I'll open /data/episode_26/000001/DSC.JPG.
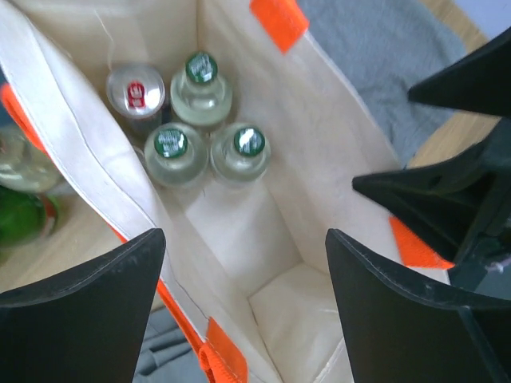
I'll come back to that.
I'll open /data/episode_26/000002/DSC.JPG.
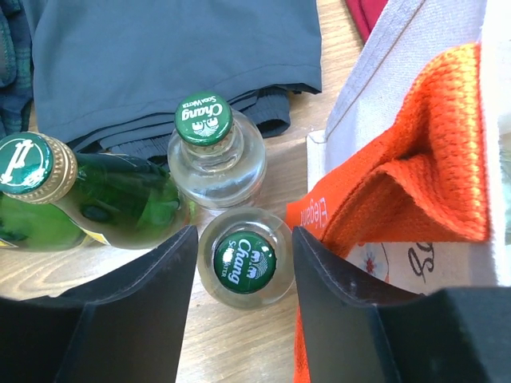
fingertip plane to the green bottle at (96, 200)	1.9 centimetres
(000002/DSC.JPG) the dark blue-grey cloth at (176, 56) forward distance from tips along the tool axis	21.5 centimetres
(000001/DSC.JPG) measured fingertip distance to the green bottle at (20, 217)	28.5 centimetres
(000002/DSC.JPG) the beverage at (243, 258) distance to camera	13.0 centimetres
